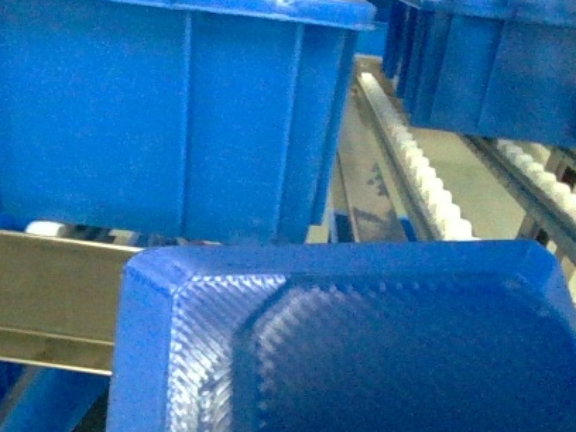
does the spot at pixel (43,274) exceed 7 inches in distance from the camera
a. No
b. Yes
b.
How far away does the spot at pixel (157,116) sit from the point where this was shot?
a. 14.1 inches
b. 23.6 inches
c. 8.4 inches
a.
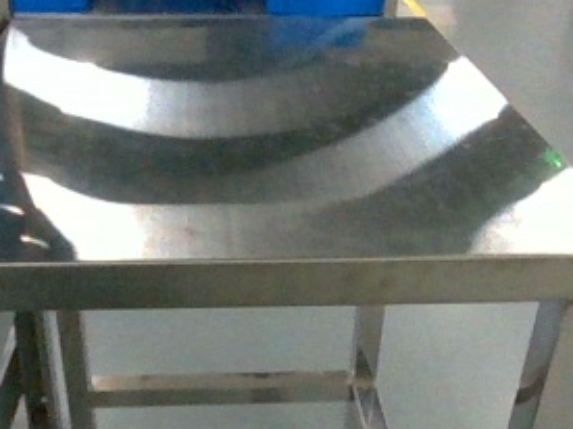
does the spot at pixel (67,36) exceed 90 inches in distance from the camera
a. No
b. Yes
a.
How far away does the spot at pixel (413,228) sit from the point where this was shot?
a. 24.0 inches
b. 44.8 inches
a.
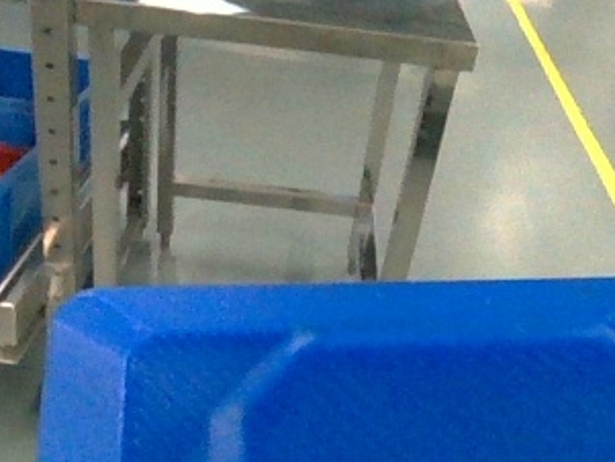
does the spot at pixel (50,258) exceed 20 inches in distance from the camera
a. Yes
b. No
a.
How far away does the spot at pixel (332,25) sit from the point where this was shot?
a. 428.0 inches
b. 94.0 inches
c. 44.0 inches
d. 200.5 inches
c.
